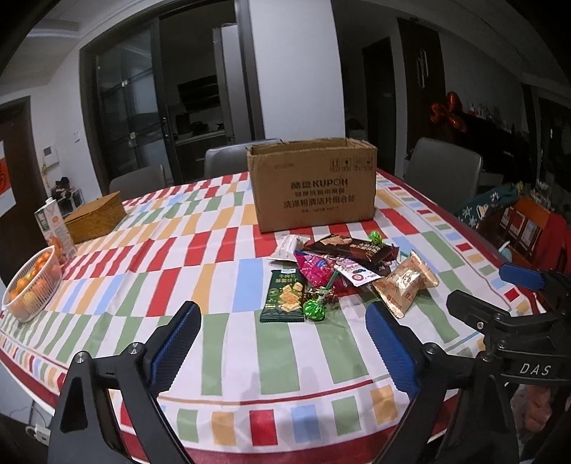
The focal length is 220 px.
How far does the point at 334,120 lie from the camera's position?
1414mm

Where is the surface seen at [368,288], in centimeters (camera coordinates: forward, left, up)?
(28.2, -11.8, -6.3)

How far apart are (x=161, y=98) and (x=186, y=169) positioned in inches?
88.75

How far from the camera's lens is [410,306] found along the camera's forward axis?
245 millimetres

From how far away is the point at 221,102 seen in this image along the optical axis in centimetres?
149.9

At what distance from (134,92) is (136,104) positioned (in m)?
0.124

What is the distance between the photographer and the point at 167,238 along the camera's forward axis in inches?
18.13

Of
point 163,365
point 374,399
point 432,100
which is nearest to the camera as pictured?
point 163,365

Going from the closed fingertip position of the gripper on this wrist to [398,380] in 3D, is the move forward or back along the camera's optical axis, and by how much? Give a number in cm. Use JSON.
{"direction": "back", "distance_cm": 6.5}

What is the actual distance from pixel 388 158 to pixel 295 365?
132.57 inches

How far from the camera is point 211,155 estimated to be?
2.995 ft

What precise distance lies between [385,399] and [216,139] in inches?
147.31

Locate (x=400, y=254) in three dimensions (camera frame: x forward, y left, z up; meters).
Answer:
(0.332, -0.198, -0.020)

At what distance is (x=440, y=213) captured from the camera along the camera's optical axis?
0.431 m

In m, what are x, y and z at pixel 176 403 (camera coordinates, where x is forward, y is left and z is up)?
(0.164, 0.111, -0.168)

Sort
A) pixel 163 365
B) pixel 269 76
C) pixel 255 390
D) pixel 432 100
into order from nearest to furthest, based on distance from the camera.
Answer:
pixel 163 365
pixel 255 390
pixel 269 76
pixel 432 100

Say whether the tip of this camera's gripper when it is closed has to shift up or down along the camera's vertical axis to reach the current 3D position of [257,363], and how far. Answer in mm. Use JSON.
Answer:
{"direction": "down", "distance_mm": 95}

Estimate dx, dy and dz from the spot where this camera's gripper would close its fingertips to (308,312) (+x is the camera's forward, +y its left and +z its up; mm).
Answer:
(114, -30, -46)

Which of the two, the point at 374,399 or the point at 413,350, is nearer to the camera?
the point at 413,350

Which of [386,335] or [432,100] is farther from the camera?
[432,100]

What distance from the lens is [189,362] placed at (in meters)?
0.211

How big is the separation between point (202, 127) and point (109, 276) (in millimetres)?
3732

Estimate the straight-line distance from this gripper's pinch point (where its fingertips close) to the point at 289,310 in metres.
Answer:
0.136

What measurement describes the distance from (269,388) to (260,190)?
12.04 inches

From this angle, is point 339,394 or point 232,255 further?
point 232,255

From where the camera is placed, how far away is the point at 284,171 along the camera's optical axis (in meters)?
0.360

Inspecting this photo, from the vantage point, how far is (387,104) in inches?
95.05
